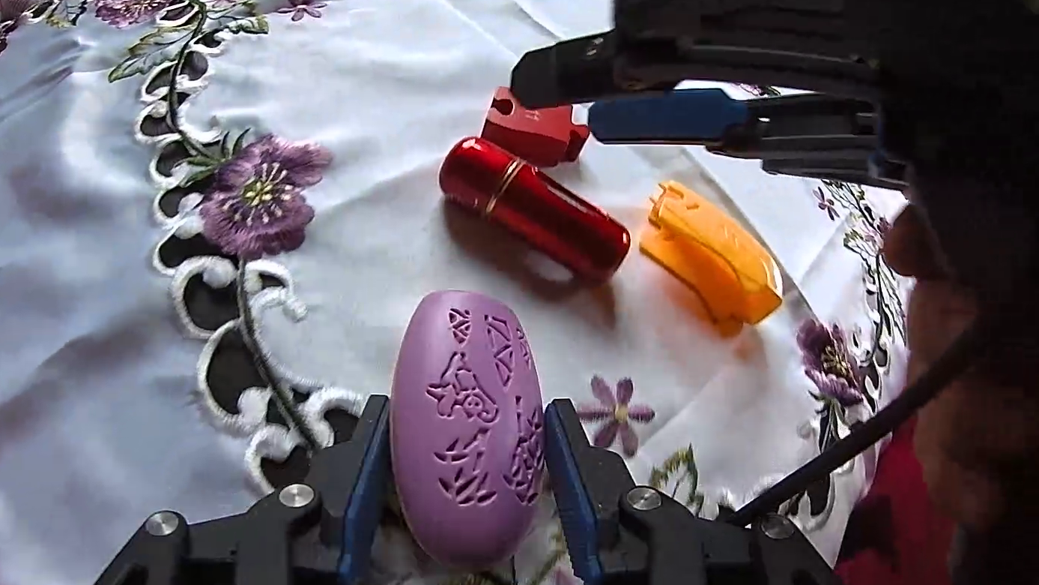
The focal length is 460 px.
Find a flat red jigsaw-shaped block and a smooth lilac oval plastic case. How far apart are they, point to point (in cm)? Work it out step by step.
Flat red jigsaw-shaped block: pixel (529, 134), depth ≈ 18.7 cm
Smooth lilac oval plastic case: pixel (469, 438), depth ≈ 10.1 cm
Offset across the image ≈ 10.2 cm
Depth offset = 18.7 − 10.1 = 8.6 cm
Total distance = √(offset across the image² + depth offset²) = √(10.2² + 8.6²) = 13.3 cm
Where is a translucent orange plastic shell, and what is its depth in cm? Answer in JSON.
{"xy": [712, 254], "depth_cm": 16.5}
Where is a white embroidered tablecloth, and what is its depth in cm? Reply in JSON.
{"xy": [398, 63], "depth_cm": 21.2}
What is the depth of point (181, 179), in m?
0.152
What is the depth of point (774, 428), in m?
0.153
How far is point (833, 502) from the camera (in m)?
0.143
